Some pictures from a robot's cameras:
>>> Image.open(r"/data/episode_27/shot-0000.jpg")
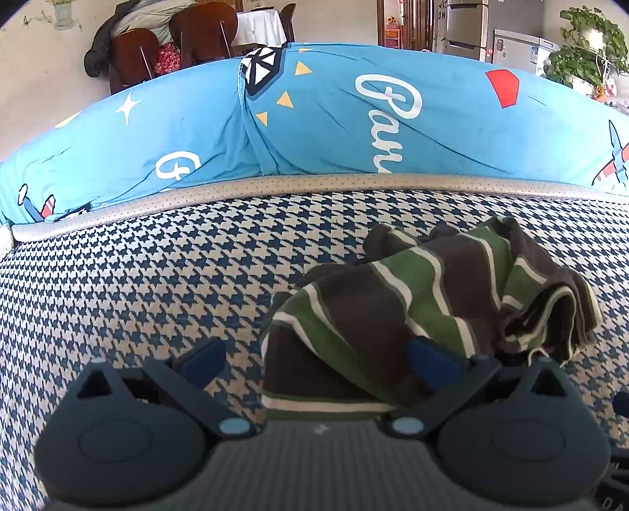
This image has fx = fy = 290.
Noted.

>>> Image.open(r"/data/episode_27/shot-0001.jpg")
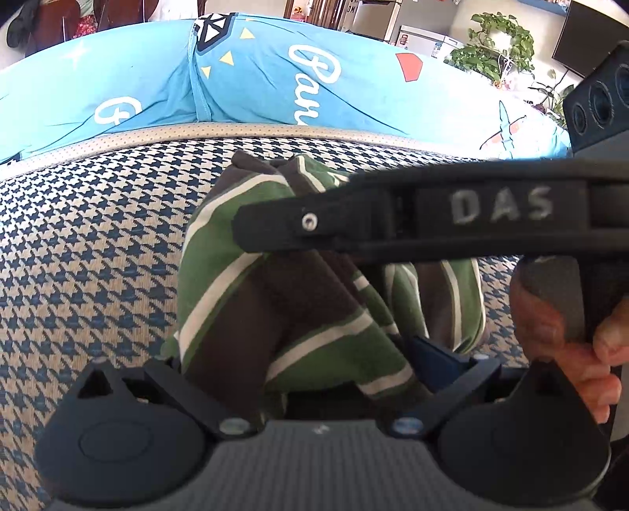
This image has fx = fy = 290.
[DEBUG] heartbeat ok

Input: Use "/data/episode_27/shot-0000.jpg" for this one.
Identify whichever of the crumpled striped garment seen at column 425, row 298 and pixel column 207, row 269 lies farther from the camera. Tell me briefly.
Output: Pixel column 207, row 269 is farther.
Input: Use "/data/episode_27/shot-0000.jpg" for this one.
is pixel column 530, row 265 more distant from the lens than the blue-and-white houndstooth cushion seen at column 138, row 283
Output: no
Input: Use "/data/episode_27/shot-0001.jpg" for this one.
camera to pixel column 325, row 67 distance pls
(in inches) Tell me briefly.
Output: Estimated at 14.2 in.
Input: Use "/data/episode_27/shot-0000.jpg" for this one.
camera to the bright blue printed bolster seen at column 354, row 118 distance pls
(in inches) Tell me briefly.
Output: The bright blue printed bolster seen at column 354, row 118 sits about 12.7 in away.
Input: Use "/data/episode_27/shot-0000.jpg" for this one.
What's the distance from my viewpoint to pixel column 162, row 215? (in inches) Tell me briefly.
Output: Roughly 13.7 in.
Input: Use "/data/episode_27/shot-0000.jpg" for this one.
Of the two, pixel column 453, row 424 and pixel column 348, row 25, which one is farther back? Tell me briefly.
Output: I'd go with pixel column 348, row 25.
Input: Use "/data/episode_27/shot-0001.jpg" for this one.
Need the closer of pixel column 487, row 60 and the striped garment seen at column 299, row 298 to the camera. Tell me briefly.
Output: The striped garment seen at column 299, row 298, it seems.
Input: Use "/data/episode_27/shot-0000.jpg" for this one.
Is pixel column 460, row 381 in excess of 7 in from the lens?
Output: no
